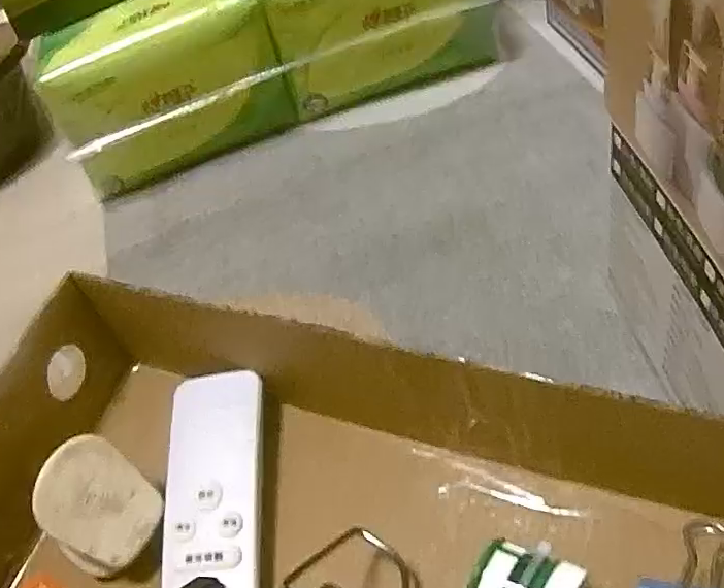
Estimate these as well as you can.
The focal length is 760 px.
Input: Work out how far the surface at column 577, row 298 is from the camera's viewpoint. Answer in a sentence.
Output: Looking through the camera, the surface at column 577, row 298 is about 12.9 inches away.
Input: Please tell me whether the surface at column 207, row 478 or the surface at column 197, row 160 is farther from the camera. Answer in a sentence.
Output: Of the pair the surface at column 207, row 478 and the surface at column 197, row 160, the one farther out is the surface at column 197, row 160.
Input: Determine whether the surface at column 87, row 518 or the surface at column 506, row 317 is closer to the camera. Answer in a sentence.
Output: Of the surface at column 87, row 518 and the surface at column 506, row 317, the lower depth value goes to the surface at column 87, row 518.
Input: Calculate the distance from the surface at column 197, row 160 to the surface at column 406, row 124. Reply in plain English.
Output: Straight-line distance, the surface at column 197, row 160 to the surface at column 406, row 124: 4.9 inches.
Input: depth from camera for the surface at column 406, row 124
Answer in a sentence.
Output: The photo places the surface at column 406, row 124 at a depth of 17.2 inches.
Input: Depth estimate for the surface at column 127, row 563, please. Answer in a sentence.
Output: The range from the camera to the surface at column 127, row 563 is 10.6 inches.
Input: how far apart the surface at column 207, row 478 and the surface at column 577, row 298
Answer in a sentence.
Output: distance from the surface at column 207, row 478 to the surface at column 577, row 298 is roughly 6.8 inches
